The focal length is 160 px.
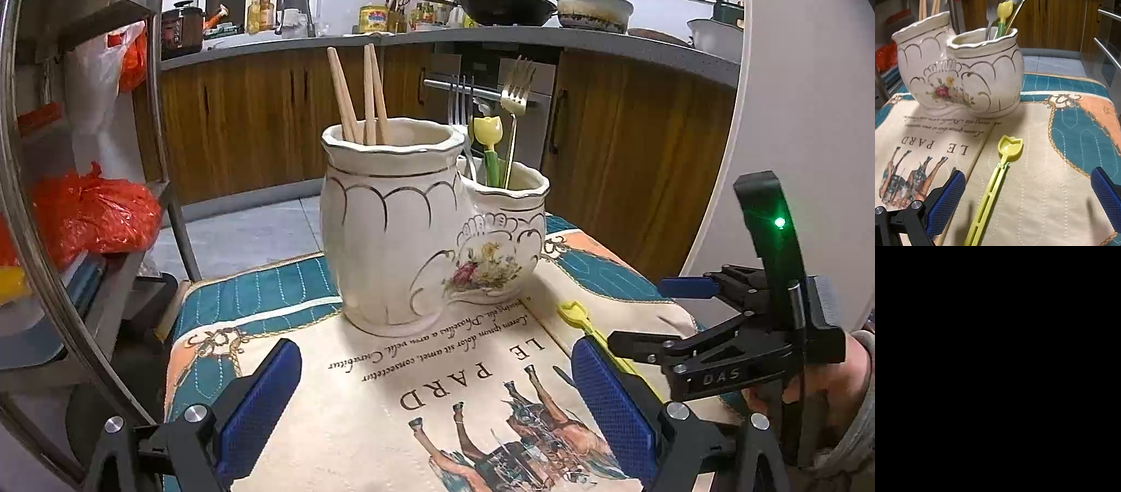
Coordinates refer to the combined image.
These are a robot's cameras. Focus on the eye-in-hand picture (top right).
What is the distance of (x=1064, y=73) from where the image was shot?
1.20 meters

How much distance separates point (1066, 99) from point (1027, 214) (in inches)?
6.25

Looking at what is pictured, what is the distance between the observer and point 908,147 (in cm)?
18.6

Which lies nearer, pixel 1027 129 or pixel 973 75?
pixel 973 75

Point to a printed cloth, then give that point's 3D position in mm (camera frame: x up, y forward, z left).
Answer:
[1054,187], at (-58, 124, -48)

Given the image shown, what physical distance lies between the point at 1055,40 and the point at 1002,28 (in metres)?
1.43

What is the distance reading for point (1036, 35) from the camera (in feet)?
4.35

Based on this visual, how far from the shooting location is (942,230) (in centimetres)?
7.1

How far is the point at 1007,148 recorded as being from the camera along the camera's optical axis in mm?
160

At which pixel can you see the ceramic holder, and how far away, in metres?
(967, 70), 0.149 metres

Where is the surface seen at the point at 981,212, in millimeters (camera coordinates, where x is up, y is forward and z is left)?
(-73, 115, 17)

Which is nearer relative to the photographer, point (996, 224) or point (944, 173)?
point (996, 224)

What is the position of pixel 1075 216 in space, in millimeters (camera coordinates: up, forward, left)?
(-78, 101, -60)

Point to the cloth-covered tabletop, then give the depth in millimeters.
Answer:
(1054, 213), 108 millimeters

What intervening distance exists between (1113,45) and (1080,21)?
0.76 metres

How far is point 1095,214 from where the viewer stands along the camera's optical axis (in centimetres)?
9.6

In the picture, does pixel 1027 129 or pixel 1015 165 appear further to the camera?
pixel 1027 129

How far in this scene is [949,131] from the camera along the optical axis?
196 millimetres

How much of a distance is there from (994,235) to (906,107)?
25.3cm

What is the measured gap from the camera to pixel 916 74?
16.3 centimetres
